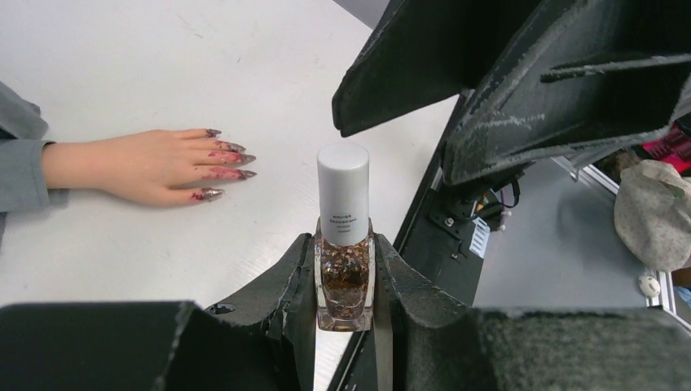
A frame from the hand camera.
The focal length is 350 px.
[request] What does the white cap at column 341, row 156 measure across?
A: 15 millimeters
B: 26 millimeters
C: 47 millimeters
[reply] A
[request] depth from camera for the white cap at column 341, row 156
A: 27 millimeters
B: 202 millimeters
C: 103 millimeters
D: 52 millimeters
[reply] C
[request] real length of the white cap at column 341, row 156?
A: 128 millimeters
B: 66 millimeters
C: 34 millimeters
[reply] C
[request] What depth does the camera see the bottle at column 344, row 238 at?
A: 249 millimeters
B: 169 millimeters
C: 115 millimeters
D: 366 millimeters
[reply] C
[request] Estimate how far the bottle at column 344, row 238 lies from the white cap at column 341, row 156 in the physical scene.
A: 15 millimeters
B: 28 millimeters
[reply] B
